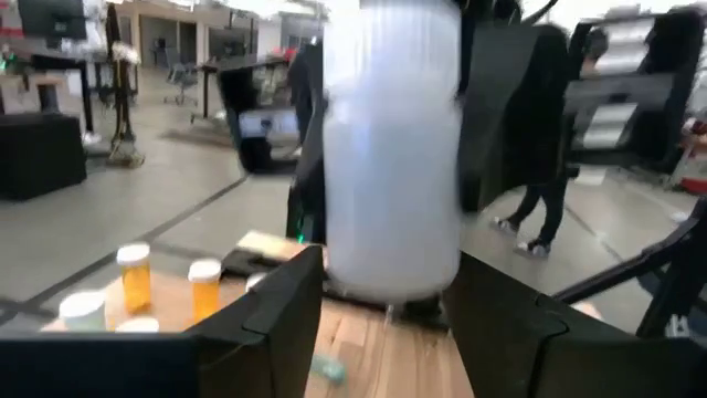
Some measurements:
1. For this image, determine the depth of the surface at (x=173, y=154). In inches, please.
161.9 inches.
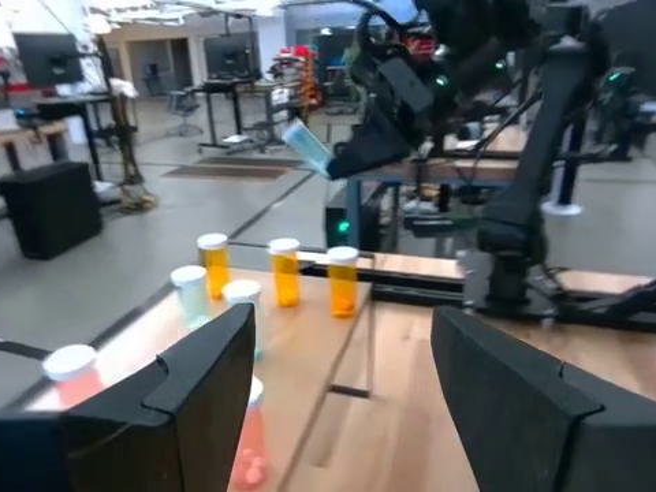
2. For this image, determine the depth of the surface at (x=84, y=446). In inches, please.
1.4 inches.
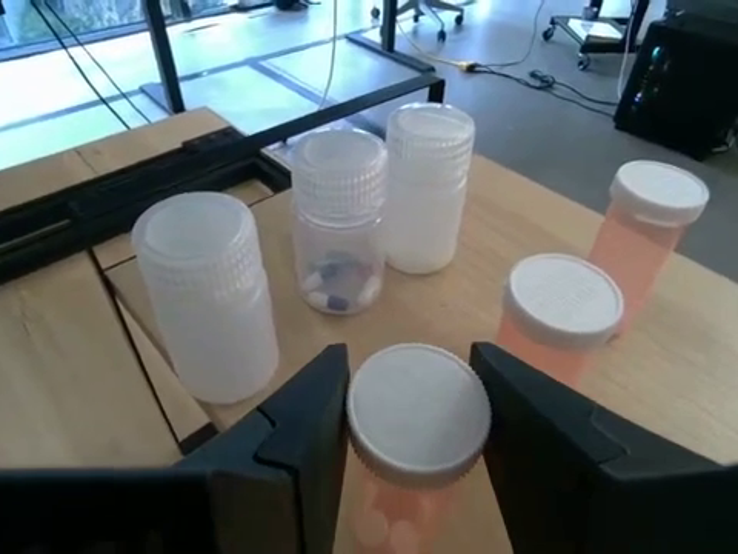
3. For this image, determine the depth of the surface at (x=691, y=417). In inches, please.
6.5 inches.
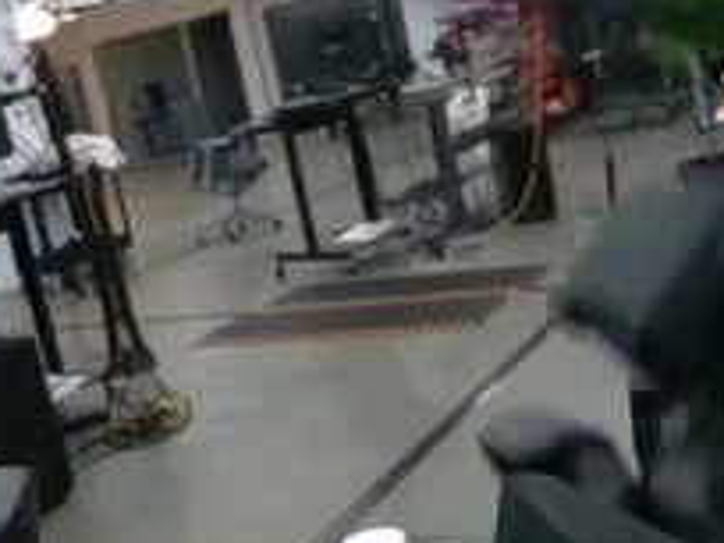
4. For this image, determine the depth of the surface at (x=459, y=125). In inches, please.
235.4 inches.
